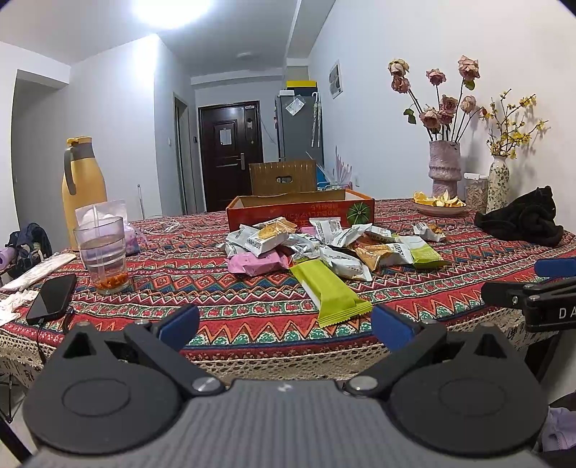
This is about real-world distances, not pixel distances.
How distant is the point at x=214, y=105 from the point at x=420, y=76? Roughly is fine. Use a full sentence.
A string stretched from the point at x=420, y=76 to the point at x=214, y=105 would measure 437 centimetres.

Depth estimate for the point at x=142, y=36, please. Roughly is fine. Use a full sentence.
Along the camera's viewing axis, the point at x=142, y=36 is 221 centimetres out.

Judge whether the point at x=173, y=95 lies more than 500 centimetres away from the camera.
No

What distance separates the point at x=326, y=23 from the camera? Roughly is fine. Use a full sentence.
The range from the camera to the point at x=326, y=23 is 223 centimetres.

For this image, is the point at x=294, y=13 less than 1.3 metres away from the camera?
No

